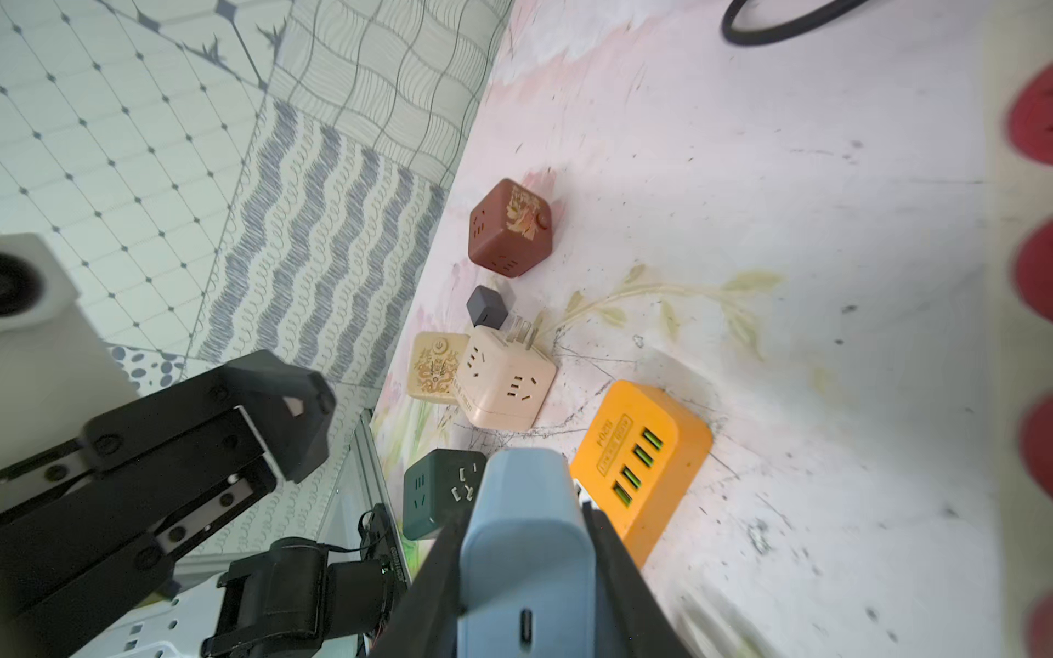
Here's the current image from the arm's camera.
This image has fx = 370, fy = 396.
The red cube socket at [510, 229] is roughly 8.0 centimetres across.
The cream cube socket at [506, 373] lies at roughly 26.5 centimetres from the camera.
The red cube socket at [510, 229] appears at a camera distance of 30.4 centimetres.
